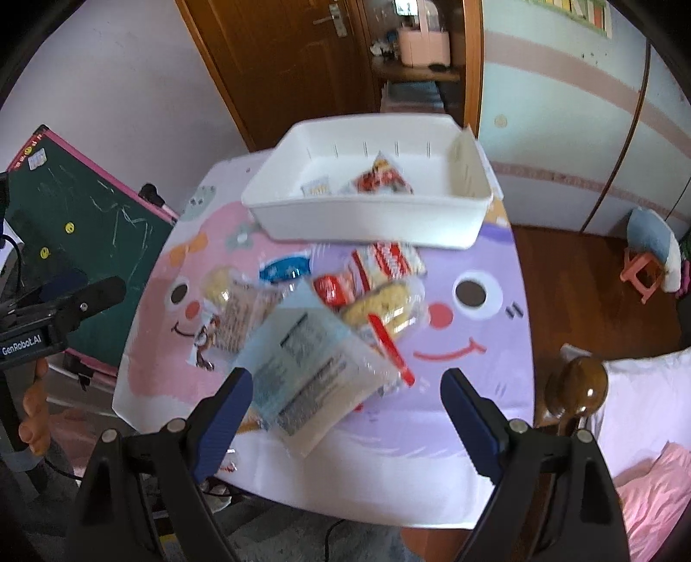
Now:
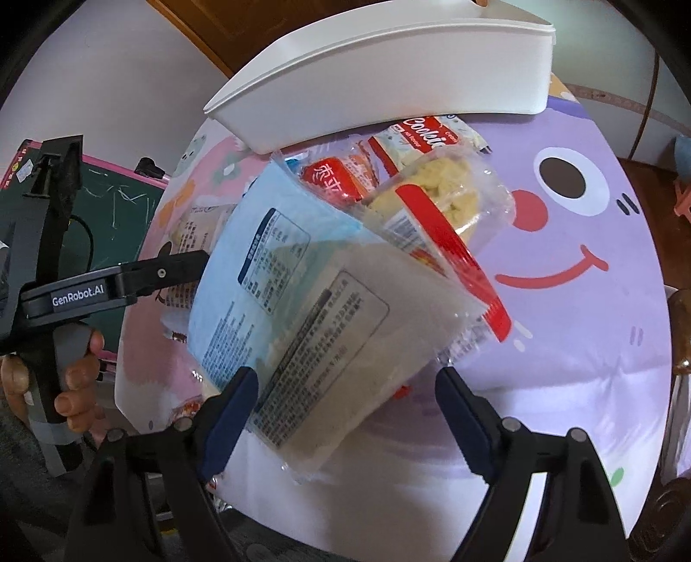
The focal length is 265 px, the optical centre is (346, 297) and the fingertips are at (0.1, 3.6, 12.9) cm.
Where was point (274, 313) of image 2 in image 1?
[301, 365]
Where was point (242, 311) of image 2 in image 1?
[281, 361]
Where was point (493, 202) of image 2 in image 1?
[416, 316]
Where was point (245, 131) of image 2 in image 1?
[267, 224]
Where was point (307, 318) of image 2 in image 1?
[319, 368]
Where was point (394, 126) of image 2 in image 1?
[370, 247]
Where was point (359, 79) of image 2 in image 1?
[355, 218]
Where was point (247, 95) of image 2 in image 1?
[276, 207]
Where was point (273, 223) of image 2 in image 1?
[306, 321]
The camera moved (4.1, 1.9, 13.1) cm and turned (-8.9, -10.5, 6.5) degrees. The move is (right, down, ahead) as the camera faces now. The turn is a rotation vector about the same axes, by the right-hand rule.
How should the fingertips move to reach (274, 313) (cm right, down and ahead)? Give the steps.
In image 1: (301, 365)
Lens distortion: small
With the camera's turn undone = (301, 365) rotated by (8.9, 10.5, -6.5) degrees = (356, 324)
Disparity in x = 356 - 274 = 82 px
Pixels from centre = 356 - 346 = 10 px
Depth = (focal length * move right - pixels from centre * move ahead) / disparity = (265 * 4.1 - 10 * 13.1) / 82 = (1086.5 - 131) / 82 = 955.5 / 82 = 11.7 cm
Right of the camera: about -3.3 cm
Down from the camera: about 0.8 cm
Offset = (right, down, depth) - fingertips = (-3.3, 0.8, 11.7) - (0.1, 3.6, 12.9) = (-3.4, -2.8, -1.2) cm
Between the fingers? no
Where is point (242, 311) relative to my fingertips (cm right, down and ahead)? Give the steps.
In image 1: (281, 361)
Lens distortion: small
With the camera's turn undone = (281, 361) rotated by (8.9, 10.5, -6.5) degrees = (337, 321)
Disparity in x = 337 - 242 = 95 px
Pixels from centre = 337 - 346 = -9 px
Depth = (focal length * move right - pixels from centre * move ahead) / disparity = (265 * 4.1 - (-9) * 13.1) / 95 = (1086.5 - (-117.9)) / 95 = 1204.4 / 95 = 12.7 cm
Right of the camera: about -5.3 cm
Down from the camera: about 0.7 cm
Offset = (right, down, depth) - fingertips = (-5.3, 0.7, 12.7) - (0.1, 3.6, 12.9) = (-5.4, -2.9, -0.2) cm
Between the fingers? no
